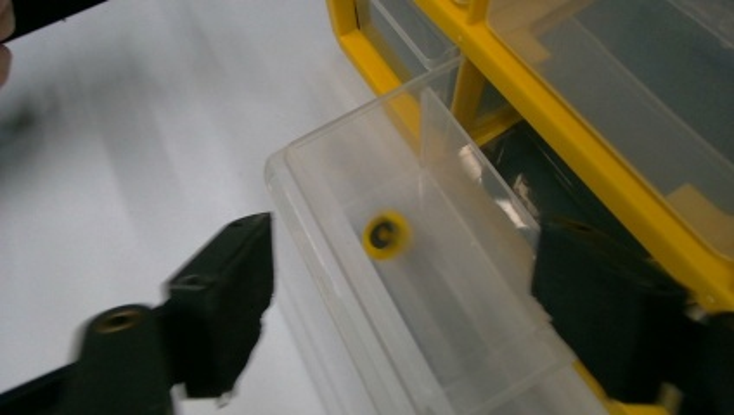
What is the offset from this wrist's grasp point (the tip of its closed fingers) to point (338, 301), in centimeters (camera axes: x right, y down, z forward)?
(-1.9, 2.8, 2.3)

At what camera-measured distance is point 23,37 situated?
34.7 cm

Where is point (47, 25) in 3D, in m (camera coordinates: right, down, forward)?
(-0.295, -0.169, 0.346)

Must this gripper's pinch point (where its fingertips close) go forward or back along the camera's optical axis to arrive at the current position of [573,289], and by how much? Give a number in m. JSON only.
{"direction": "back", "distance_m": 0.028}

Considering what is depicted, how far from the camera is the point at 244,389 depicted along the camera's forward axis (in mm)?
219

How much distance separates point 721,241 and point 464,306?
13.7 centimetres

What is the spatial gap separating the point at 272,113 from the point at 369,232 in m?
0.128

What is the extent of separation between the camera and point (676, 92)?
3.66 inches

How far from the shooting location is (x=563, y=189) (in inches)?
8.57

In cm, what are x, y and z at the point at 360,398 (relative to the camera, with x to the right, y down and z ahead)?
(-0.3, 10.8, 21.1)

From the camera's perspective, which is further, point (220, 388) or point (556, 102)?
point (556, 102)

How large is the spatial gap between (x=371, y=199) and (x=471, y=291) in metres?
0.087

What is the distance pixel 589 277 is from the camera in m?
0.079

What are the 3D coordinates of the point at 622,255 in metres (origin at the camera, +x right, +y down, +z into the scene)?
(0.054, 0.010, 0.079)

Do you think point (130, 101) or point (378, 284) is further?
point (130, 101)

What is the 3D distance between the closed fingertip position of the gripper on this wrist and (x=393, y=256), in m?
0.129

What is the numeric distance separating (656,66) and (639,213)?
4.6 cm

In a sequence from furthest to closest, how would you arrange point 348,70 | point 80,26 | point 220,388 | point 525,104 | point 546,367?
1. point 80,26
2. point 348,70
3. point 525,104
4. point 546,367
5. point 220,388

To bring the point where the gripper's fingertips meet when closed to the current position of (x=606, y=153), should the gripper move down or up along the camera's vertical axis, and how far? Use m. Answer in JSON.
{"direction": "up", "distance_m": 0.024}

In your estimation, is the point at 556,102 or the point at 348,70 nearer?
the point at 556,102

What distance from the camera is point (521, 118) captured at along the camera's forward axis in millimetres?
235

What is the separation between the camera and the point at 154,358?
0.178 feet

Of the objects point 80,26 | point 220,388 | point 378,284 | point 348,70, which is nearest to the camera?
point 220,388

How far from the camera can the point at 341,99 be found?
0.948ft

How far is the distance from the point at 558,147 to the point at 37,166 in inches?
14.26

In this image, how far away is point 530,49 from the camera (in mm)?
130

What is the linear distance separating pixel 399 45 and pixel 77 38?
309mm
